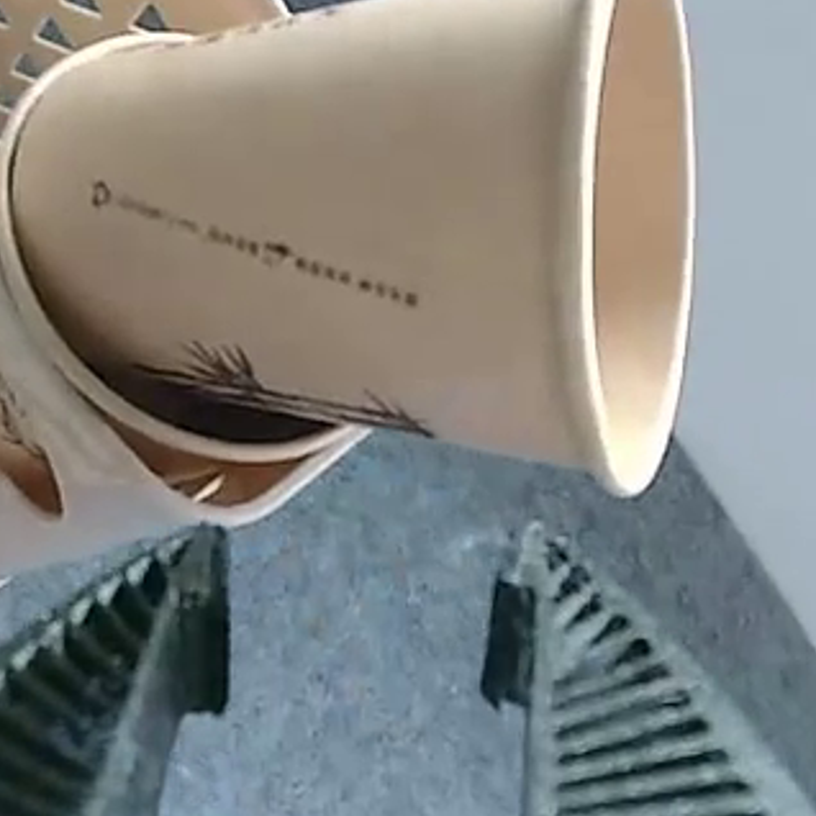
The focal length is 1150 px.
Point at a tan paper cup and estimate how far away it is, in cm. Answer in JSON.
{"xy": [393, 211], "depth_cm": 13.0}
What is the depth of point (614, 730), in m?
0.09
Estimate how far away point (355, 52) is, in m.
0.14
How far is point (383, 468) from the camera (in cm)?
39.1
